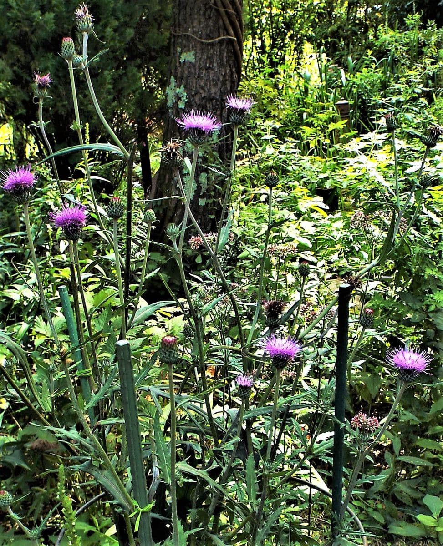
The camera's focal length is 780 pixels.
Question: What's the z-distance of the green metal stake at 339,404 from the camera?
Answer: It's roughly 27.9 inches from the lens.

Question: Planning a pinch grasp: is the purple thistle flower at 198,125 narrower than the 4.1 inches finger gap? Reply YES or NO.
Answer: YES

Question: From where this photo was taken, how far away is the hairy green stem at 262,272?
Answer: It's about 31.2 inches away.

